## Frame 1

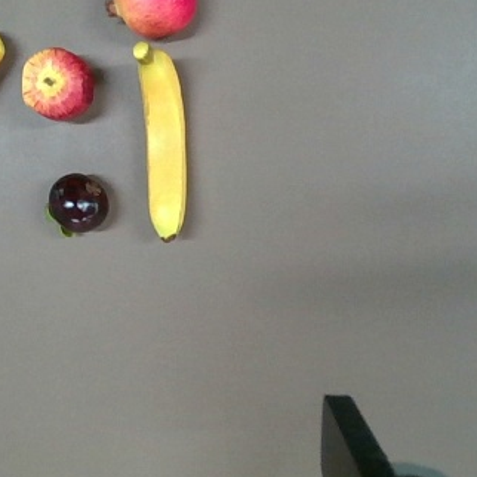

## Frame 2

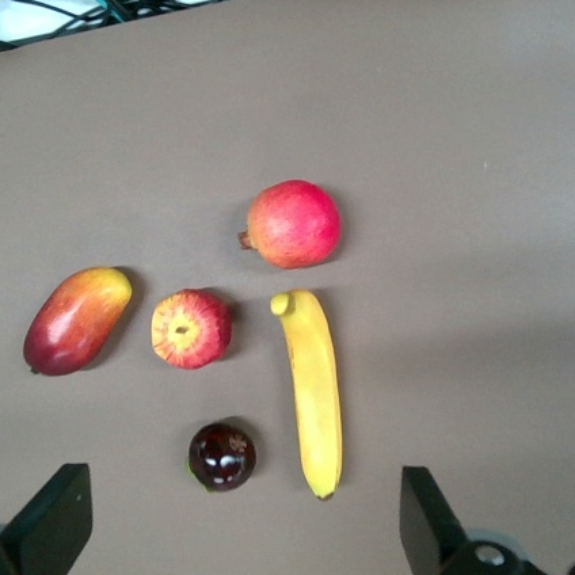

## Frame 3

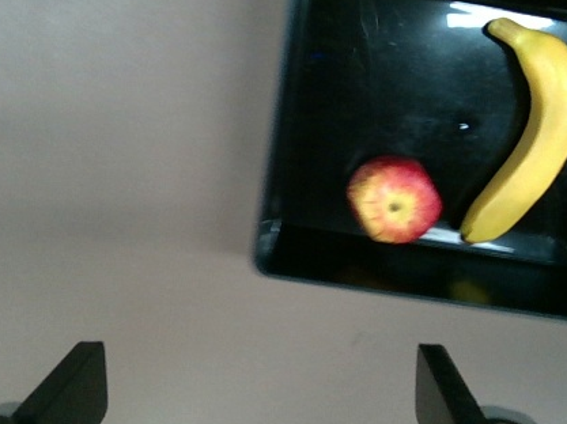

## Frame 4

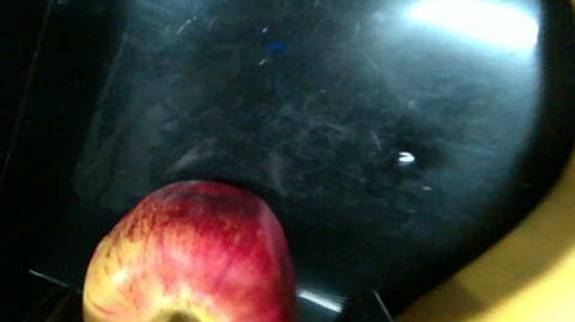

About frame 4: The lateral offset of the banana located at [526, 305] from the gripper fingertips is 0.101 m to the right.
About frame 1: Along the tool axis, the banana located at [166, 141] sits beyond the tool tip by 0.402 m.
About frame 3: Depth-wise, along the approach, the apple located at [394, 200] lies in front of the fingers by 0.244 m.
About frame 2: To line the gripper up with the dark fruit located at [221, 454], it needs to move 0.039 m to the left.
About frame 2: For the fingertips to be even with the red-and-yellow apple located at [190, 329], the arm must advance 0.275 m.
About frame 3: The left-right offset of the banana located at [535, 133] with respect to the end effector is 0.204 m to the right.
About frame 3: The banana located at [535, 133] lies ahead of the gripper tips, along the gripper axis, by 0.267 m.
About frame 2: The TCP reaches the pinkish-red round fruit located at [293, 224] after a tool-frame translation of 0.022 m to the right, 0.095 m up and 0.261 m forward.
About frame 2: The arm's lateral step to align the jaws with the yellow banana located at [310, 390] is 0.038 m to the right.
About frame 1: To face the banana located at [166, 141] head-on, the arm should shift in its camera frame up.
